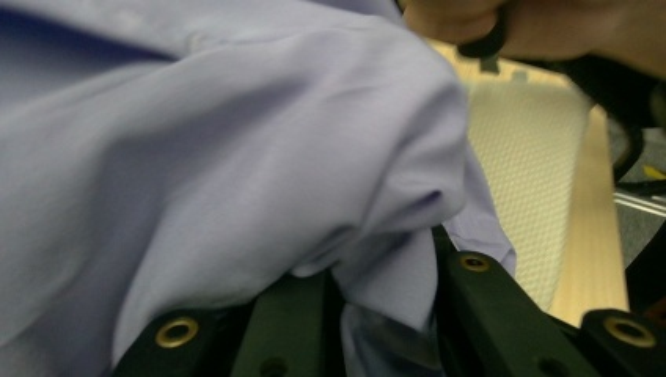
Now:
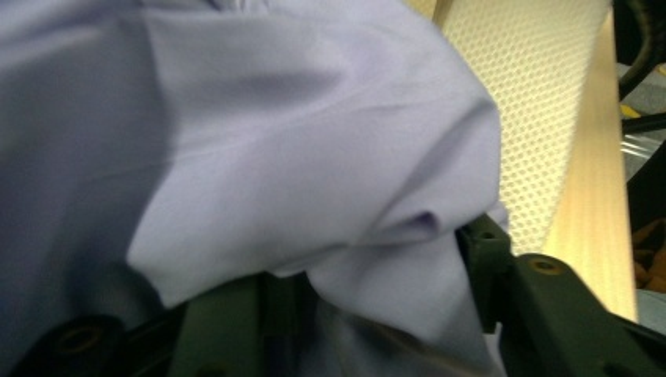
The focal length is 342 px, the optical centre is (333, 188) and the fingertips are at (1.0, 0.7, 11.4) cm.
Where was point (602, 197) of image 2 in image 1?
[600, 271]
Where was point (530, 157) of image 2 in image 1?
[532, 234]
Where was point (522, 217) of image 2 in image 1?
[529, 284]
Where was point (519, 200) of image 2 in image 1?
[525, 269]
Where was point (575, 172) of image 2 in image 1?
[574, 247]
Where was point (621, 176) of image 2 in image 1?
[618, 253]
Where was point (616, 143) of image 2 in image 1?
[613, 221]
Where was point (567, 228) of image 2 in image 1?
[569, 298]
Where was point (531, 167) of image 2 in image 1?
[534, 242]
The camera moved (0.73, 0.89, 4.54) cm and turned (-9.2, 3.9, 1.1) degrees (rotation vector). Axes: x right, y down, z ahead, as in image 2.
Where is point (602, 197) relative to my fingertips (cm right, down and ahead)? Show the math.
In image 1: (600, 271)
Lens distortion: small
With the camera's turn undone = (600, 271) rotated by (9.2, -3.9, -1.1) degrees = (560, 207)
Shift in x = 560 - 602 = -42 px
Pixels from centre = 560 - 333 = 227 px
Depth = (focal length * move right - pixels from centre * move ahead) / shift = (342 * 0.73 - 227 * 4.54) / (-42) = (249.66 - 1030.58) / (-42) = -780.92 / (-42) = 18.6 cm
Right of the camera ≈ 14.8 cm
Down from the camera ≈ 0.5 cm
Offset = (right, down, depth) - fingertips = (14.8, 0.5, 18.6) - (1.0, 0.7, 11.4) = (13.8, -0.2, 7.2) cm
If I closed now, would that point be between the fingertips? no
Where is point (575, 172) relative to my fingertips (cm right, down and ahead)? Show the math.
In image 1: (574, 247)
Lens distortion: small
With the camera's turn undone = (574, 247) rotated by (9.2, -3.9, -1.1) degrees = (538, 186)
Shift in x = 538 - 575 = -37 px
Pixels from centre = 538 - 333 = 205 px
Depth = (focal length * move right - pixels from centre * move ahead) / shift = (342 * 0.73 - 205 * 4.54) / (-37) = (249.66 - 930.7) / (-37) = -681.04 / (-37) = 18.4 cm
Right of the camera ≈ 13.2 cm
Down from the camera ≈ -0.9 cm
Offset = (right, down, depth) - fingertips = (13.2, -0.9, 18.4) - (1.0, 0.7, 11.4) = (12.2, -1.6, 7.0) cm
If I closed now, would that point be between the fingertips? no
